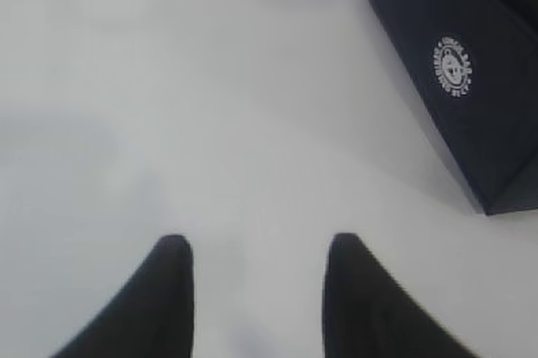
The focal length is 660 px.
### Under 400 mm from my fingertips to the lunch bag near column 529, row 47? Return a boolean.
True

